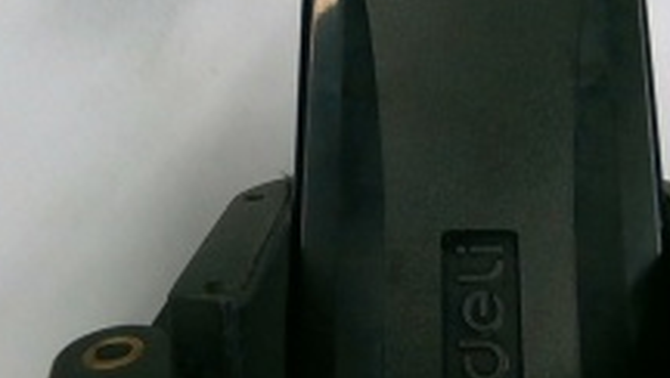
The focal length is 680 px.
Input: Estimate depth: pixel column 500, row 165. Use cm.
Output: 7.9
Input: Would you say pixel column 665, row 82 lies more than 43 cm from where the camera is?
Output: no
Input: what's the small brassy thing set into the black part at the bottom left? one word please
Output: ring
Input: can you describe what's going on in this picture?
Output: it's a close-up of a big black object with "deli" on it, filling much of the right side. a black bracket-like part sticks out to its left, and the background is a plain pale grey-white surface.
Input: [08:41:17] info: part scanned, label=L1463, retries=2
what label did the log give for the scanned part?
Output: the label in the log is L1463.
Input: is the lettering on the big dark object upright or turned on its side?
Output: it's turned on its side, reading from bottom to top.
